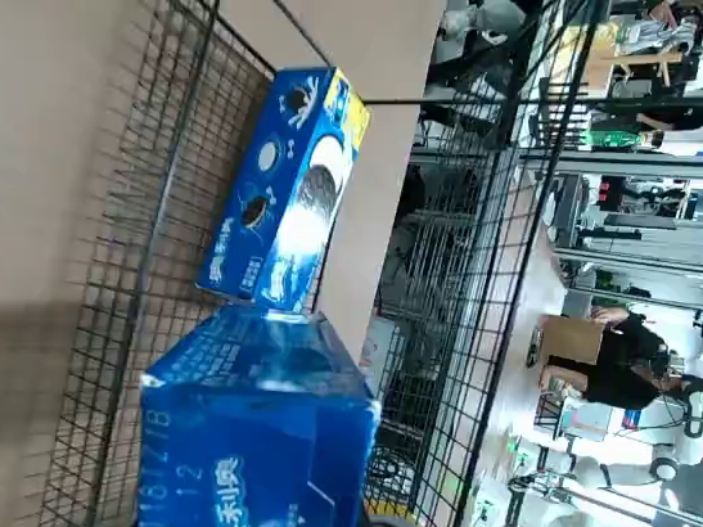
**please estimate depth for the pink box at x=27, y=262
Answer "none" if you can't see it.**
none

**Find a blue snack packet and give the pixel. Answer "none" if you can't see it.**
x=246, y=463

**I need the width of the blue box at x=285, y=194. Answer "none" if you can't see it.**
It measures about 78 millimeters.

